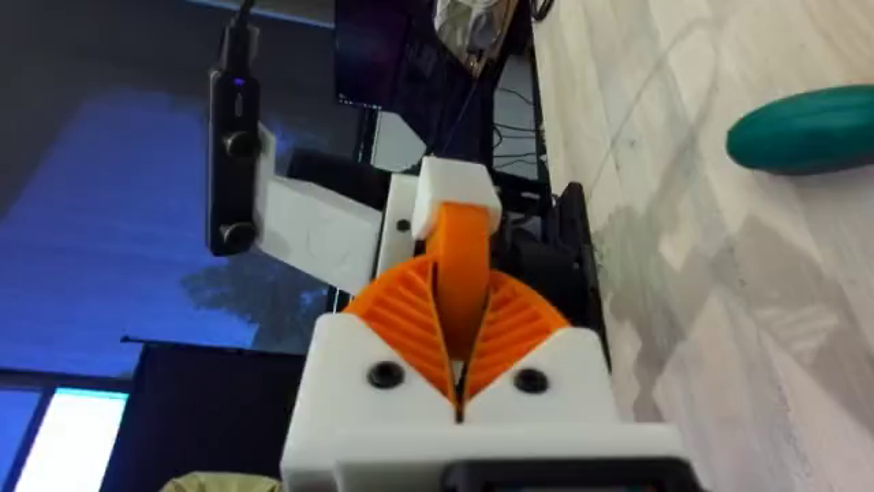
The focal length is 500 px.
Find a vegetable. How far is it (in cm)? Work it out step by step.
Position in the image: (806, 129)
Opposite edges: (796, 94), (806, 174)
Span in pixels = √((806 - 796)² + (174 - 94)²) = 81 px
Actual span ≈ 3.6 cm
Distance = focal length × actual span / span in pixels = 500 × 3.6 / 81 = 22.2 cm
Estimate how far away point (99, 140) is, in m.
2.50
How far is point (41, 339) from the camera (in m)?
2.06
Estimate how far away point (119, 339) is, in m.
2.11
